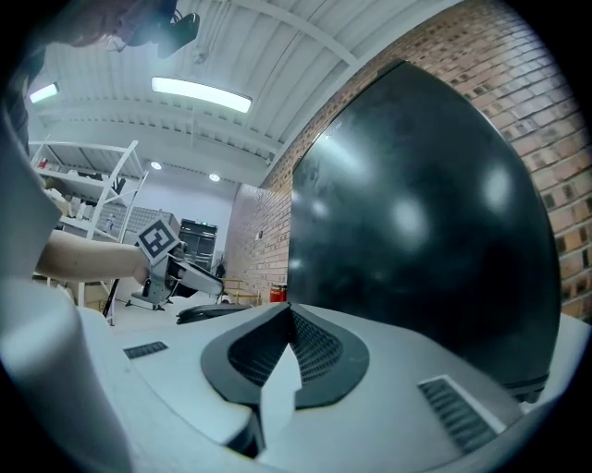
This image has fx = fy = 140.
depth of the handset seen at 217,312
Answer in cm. 24.7 cm
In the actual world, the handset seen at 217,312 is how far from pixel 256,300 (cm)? 141.8 cm
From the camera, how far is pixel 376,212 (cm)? 15.0 cm
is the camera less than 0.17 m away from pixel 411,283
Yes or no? Yes
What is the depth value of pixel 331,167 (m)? 0.239 m
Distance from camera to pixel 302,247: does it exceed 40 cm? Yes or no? No
